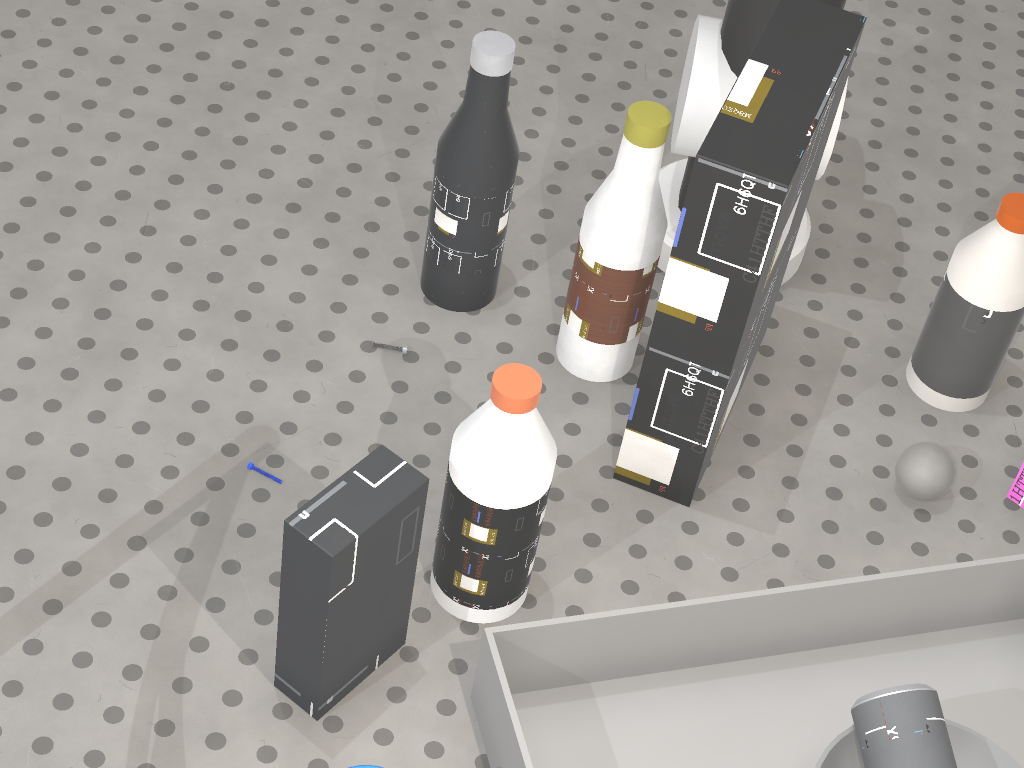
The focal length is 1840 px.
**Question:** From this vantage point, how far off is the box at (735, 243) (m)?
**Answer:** Close to 1.14m.

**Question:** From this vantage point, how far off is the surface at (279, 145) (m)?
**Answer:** Close to 1.52m.

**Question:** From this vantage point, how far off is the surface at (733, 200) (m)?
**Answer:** Close to 1.11m.

